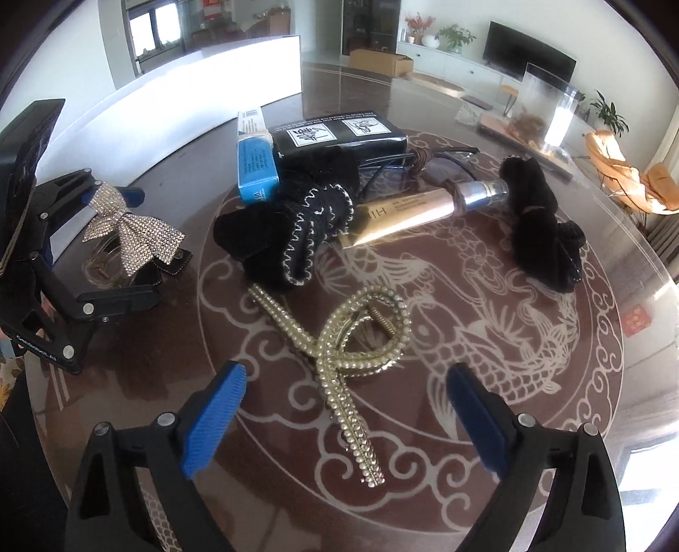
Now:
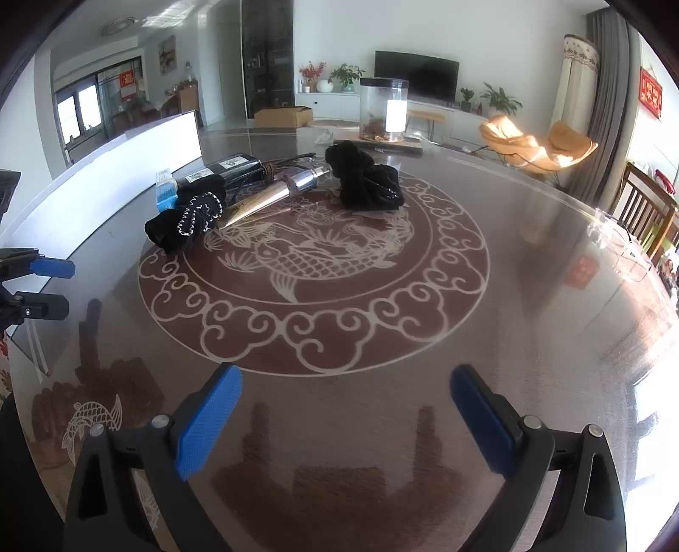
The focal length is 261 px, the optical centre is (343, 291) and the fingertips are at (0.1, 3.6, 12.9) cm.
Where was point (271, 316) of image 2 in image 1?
[422, 457]
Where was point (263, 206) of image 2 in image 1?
[414, 225]
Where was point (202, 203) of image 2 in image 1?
[324, 203]
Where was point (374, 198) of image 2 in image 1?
[561, 276]
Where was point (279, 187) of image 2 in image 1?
[439, 199]
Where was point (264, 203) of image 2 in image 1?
[416, 220]
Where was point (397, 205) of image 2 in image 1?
[573, 288]
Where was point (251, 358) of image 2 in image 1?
[386, 510]
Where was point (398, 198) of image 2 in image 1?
[578, 280]
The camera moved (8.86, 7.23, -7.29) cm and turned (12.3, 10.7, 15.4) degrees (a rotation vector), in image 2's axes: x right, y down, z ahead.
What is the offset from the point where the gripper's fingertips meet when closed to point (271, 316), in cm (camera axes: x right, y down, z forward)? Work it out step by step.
In image 1: (422, 457)
Lens distortion: too large to triangulate
Depth ≈ 16.4 cm
Right of the camera ≈ -4.7 cm
Down from the camera ≈ 1.6 cm
Offset = (right, down, depth) - fingertips = (-4.7, 1.6, 16.4) - (0.1, 3.6, 12.9) = (-4.8, -2.0, 3.5) cm
If I closed now, would that point be between the fingertips? no
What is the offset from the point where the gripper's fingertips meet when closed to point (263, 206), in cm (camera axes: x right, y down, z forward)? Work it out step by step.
In image 1: (414, 225)
Lens distortion: too large to triangulate
Depth ≈ 24.6 cm
Right of the camera ≈ -8.2 cm
Down from the camera ≈ -8.6 cm
Offset = (right, down, depth) - fingertips = (-8.2, -8.6, 24.6) - (0.1, 3.6, 12.9) = (-8.3, -12.2, 11.7) cm
If I closed now, would that point be between the fingertips? no
